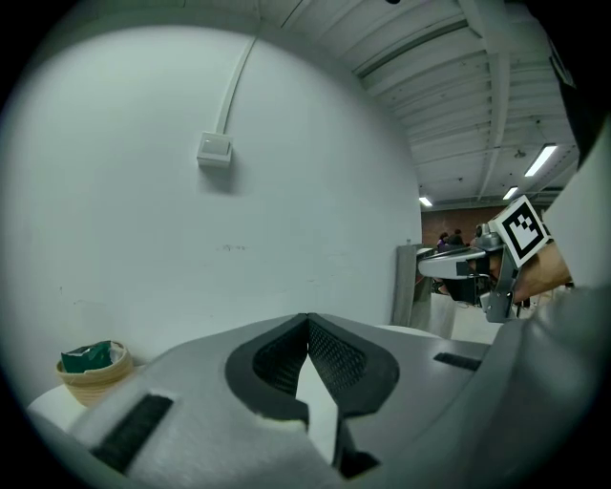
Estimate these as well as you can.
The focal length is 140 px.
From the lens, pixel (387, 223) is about 89.2 centimeters away.
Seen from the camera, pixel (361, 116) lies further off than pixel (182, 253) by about 46.7 centimeters.
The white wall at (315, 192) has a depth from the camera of 54.3 centimeters.
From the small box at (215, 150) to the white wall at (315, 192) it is 36.8 centimeters.
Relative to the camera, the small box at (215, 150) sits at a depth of 30.1 centimeters.
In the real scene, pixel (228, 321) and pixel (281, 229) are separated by 32.8 centimeters, point to point.
